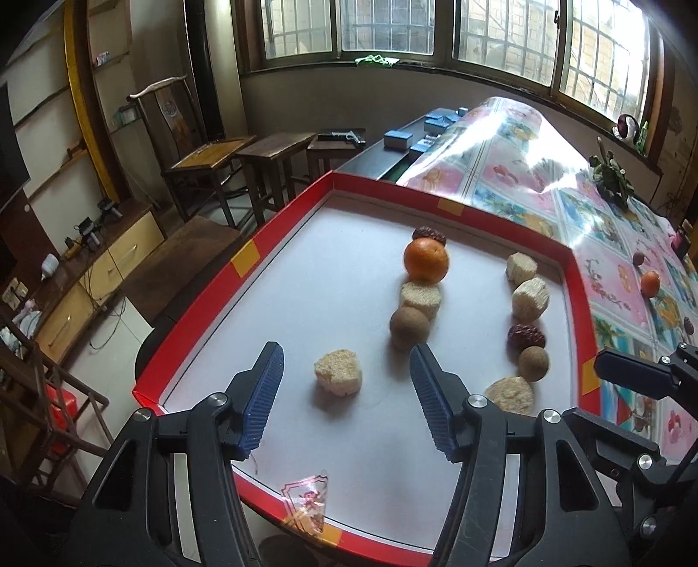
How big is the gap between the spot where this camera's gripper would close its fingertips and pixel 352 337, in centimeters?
3.6

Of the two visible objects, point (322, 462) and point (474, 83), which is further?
point (474, 83)

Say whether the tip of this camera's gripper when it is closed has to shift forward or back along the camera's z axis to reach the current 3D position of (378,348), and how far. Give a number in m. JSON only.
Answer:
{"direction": "forward", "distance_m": 0.030}

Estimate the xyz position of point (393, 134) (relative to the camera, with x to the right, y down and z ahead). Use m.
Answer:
(0.077, -0.241, 0.377)

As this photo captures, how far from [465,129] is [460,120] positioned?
0.207 ft

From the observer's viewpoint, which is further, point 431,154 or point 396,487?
point 431,154

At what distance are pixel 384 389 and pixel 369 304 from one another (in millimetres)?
61

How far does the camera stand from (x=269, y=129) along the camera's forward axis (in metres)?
1.590

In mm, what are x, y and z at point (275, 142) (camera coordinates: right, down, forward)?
(-359, -734, 1213)

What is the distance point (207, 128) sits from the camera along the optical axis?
1.338 meters

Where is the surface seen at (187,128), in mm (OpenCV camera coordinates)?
(-921, -914, 1167)

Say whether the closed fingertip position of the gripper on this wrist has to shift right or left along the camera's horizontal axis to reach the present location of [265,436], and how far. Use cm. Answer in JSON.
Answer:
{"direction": "left", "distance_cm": 4.3}

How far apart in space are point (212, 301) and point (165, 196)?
1715 mm

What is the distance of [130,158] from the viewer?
44.51 inches

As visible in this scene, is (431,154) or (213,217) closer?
(431,154)

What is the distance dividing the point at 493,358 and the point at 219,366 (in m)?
0.176

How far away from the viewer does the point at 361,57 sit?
113.7cm

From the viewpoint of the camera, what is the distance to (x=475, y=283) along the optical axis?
0.635ft

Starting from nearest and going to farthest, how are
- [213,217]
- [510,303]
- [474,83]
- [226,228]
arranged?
[510,303], [226,228], [474,83], [213,217]

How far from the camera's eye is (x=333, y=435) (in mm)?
126

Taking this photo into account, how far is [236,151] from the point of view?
1166mm

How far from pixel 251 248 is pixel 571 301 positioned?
270 millimetres

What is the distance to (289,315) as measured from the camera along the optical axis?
17.9cm

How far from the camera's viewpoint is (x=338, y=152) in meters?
1.107

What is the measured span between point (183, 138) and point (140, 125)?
30.1 centimetres

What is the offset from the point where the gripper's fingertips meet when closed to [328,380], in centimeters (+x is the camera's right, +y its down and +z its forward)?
(-0.9, 1.4, 0.1)

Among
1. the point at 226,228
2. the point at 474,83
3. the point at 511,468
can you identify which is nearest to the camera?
the point at 511,468
